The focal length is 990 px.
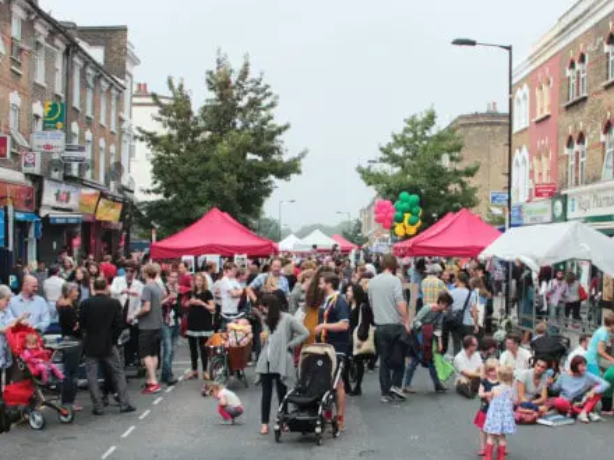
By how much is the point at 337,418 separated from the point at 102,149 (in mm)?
30407

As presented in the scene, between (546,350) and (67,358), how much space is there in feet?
20.2

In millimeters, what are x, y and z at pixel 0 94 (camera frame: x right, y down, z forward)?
(-8330, -3700, 27020)

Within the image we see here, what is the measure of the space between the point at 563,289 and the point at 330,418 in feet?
47.7

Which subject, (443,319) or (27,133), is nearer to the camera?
(443,319)

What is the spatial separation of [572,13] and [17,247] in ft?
63.5

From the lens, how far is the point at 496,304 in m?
33.5

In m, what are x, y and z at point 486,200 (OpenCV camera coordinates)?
(10.83, -1.81, 59.89)

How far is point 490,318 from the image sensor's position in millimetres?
20156

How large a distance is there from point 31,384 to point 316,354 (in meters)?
3.30

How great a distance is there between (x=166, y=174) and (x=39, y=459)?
97.2ft

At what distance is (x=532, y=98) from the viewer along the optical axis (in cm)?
3959

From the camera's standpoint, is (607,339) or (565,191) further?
(565,191)

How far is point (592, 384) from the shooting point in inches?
492

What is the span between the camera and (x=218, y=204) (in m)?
38.5

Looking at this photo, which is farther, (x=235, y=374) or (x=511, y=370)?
(x=235, y=374)

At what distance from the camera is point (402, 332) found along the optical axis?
1328cm

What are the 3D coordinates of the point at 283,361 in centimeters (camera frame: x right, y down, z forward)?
(-25, 144, 1086)

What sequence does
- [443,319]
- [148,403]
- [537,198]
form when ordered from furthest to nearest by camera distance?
[537,198], [443,319], [148,403]

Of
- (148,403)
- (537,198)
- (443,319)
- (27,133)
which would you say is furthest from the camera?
(537,198)

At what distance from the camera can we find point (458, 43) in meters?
29.1

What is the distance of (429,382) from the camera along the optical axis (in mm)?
15687

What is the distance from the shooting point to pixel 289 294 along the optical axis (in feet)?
58.9
